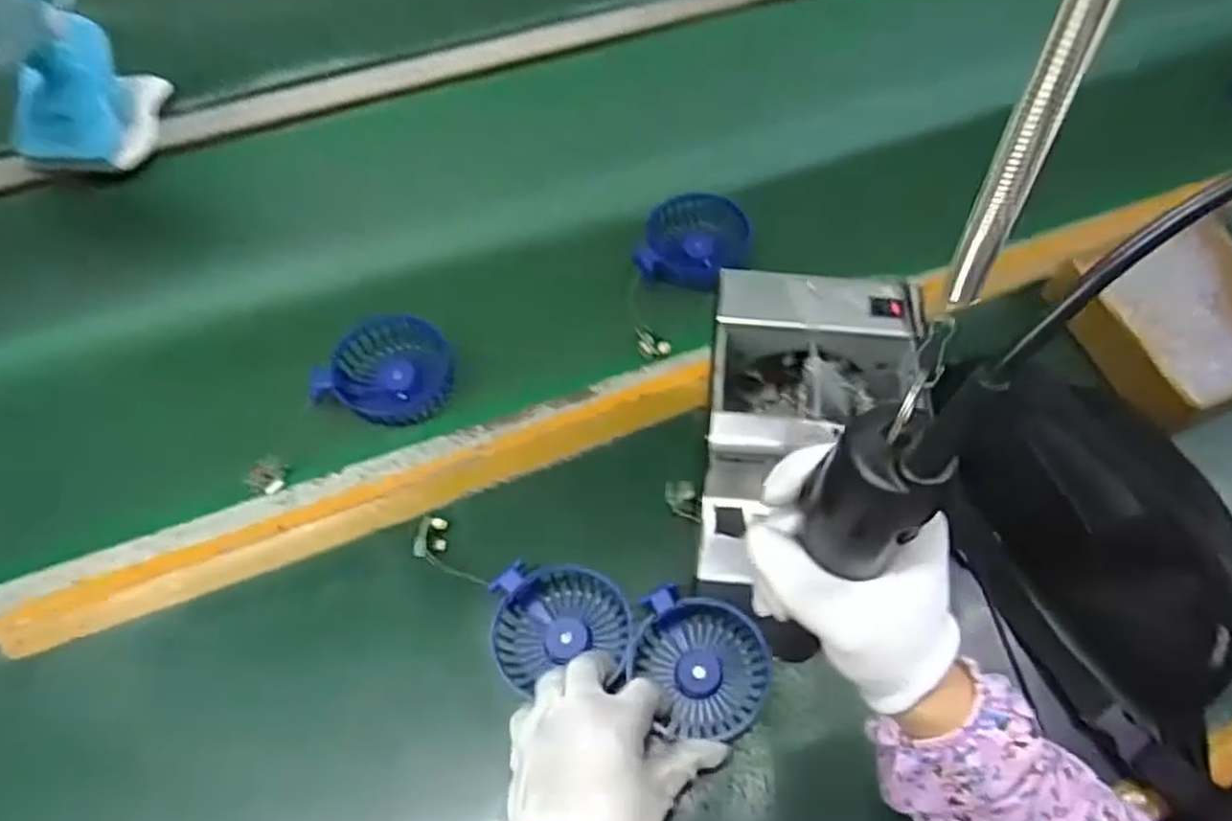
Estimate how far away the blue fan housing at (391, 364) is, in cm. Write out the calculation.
Opposite edges: (311, 377), (455, 376)
Actual size: about 11.5 cm
Size in the image = sqrt((455 - 311)^2 + (377 - 376)^2) = 144 px
Focal length: about 730 px
Distance = focal length * actual size / size in the image = 730 * 11.5 / 144 = 58.3 cm
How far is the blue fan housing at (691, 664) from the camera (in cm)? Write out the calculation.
Opposite edges: (673, 587), (673, 736)
Actual size: about 9.7 cm
Size in the image = 736 - 587 = 149 px
Distance = focal length * actual size / size in the image = 730 * 9.7 / 149 = 47.5 cm
